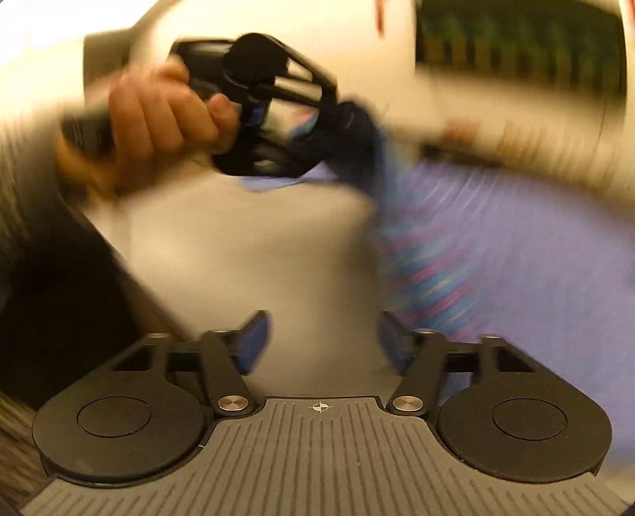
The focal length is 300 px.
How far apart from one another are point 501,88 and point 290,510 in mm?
2097

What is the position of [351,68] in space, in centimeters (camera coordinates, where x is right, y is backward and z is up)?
(21.0, -193.0, 145.4)

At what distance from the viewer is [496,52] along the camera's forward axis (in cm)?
123.8

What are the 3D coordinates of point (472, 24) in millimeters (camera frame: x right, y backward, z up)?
(909, -1221, 1435)

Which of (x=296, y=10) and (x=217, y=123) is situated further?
(x=296, y=10)

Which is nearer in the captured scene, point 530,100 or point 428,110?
point 530,100

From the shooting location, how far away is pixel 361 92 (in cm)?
198.8

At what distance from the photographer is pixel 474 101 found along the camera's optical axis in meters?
1.56

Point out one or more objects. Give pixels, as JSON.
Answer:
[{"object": "garment", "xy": [495, 246]}, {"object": "bare table", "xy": [246, 246]}]

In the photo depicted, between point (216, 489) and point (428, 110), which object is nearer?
point (216, 489)

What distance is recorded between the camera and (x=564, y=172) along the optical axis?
1.16 m

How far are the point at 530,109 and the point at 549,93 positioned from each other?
0.608 feet

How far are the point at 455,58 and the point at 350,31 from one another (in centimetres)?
85.5

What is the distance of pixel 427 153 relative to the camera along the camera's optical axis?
65.74 inches

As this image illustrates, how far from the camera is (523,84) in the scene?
1.25 meters

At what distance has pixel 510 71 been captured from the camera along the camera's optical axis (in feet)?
4.11

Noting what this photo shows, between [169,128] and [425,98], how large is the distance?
2044mm

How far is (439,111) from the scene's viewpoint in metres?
1.74
